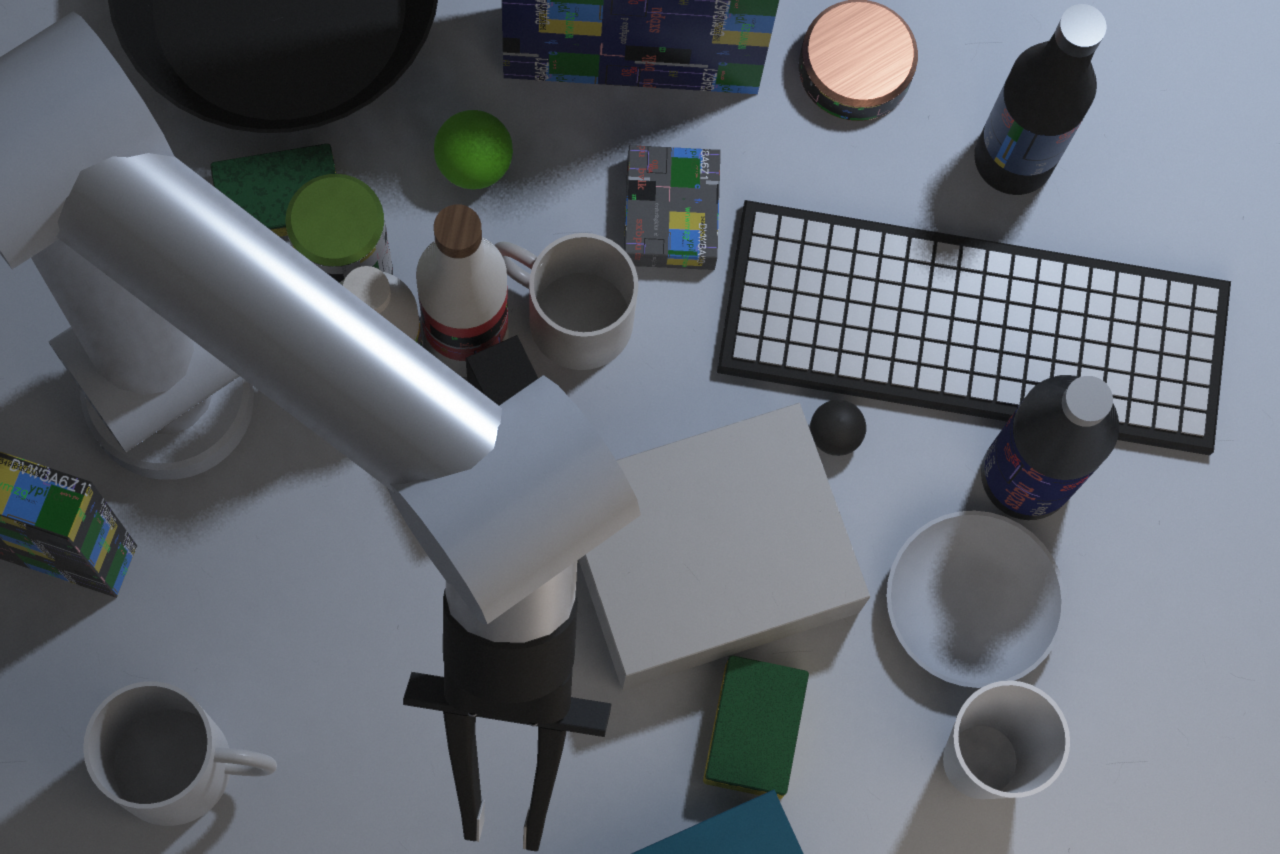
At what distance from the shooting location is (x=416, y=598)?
5.550ft

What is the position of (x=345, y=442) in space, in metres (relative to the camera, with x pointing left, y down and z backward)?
(0.147, 0.008, -1.212)

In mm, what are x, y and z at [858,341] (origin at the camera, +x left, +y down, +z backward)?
(-156, -61, -1737)

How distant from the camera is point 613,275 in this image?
173.6cm

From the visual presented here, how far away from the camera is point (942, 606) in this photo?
1703 millimetres

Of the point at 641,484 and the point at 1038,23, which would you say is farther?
the point at 1038,23

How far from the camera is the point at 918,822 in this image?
1666 mm

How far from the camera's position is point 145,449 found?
1.675 m

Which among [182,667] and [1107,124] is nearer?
[182,667]

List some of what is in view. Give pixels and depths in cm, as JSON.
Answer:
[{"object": "box", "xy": [672, 207], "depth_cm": 174.6}, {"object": "sponge", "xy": [756, 727], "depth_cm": 164.7}]

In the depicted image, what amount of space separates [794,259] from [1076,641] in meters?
0.336

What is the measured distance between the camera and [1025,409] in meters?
1.597

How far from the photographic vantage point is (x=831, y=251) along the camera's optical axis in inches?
69.06

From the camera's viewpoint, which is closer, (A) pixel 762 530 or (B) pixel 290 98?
(A) pixel 762 530

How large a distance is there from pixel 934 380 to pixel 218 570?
1.709 feet

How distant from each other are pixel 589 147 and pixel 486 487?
2.070ft

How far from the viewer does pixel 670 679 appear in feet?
5.527

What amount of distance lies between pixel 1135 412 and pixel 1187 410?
1.52 inches
